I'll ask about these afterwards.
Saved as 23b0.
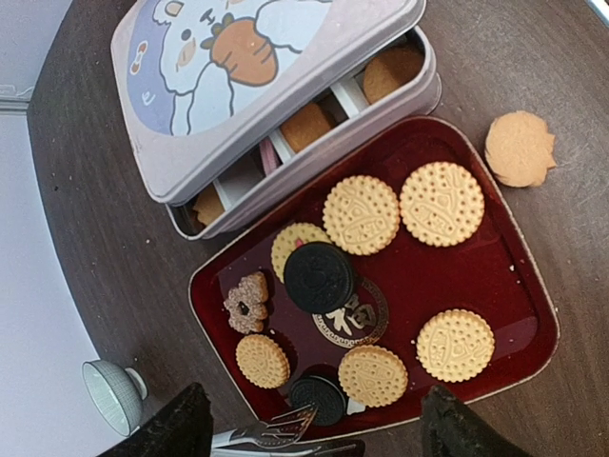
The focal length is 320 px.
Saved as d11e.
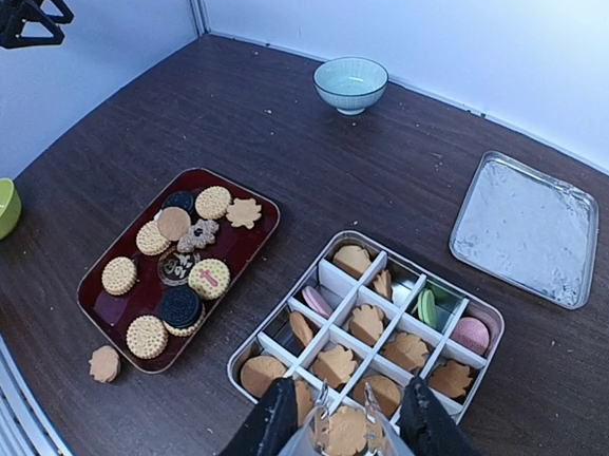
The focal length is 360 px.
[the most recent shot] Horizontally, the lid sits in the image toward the right.
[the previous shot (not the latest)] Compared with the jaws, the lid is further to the left in the image.
